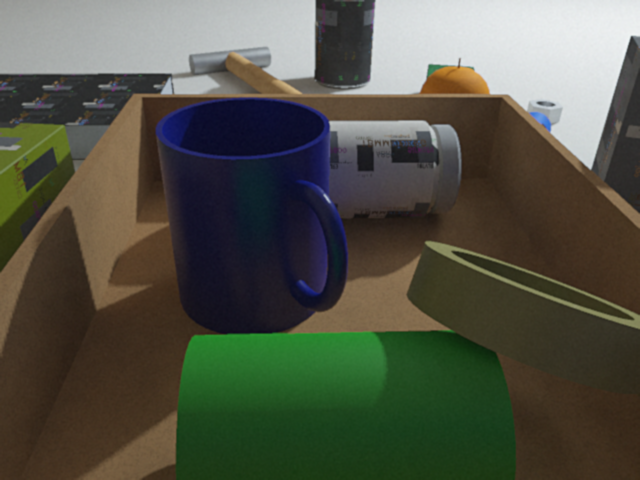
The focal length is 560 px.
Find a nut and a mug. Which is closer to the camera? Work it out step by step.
Nut: pixel (546, 109), depth ≈ 60.9 cm
Mug: pixel (252, 213), depth ≈ 27.1 cm
Depths: 27.1 < 60.9
Closer to the camera: mug
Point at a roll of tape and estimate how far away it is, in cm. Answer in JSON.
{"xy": [529, 318], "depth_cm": 19.2}
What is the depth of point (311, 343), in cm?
20.7
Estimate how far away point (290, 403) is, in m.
0.186
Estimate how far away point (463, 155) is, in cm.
47.7
